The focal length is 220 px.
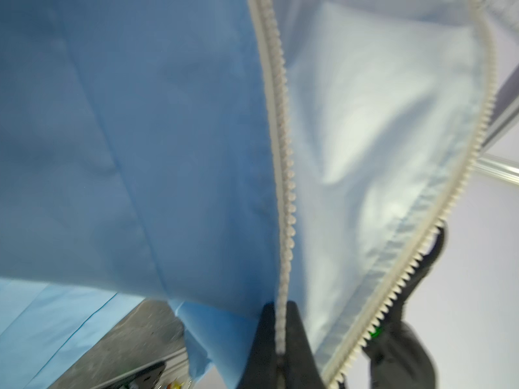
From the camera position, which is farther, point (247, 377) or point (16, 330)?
point (16, 330)

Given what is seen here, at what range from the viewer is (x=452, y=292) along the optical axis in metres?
0.493

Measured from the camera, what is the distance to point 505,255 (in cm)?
46.9

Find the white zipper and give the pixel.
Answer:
(285, 175)

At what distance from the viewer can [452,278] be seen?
19.61 inches

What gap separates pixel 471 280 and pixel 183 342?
67.9cm

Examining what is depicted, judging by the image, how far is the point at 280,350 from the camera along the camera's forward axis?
0.229ft

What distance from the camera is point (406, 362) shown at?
0.627 feet

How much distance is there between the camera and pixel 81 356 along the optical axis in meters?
0.298

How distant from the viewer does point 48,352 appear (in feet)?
0.847

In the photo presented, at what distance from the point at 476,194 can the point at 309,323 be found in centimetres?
65.5

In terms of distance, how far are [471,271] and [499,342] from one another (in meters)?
0.137

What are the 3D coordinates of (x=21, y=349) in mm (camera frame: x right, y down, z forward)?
(-232, 142, 234)

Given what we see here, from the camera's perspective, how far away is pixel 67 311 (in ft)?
0.835

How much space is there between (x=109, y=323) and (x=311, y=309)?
311 millimetres

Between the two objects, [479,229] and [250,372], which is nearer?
[250,372]

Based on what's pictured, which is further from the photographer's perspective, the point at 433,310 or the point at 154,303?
the point at 433,310

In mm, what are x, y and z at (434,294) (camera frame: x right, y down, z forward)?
(425, 228, 506)
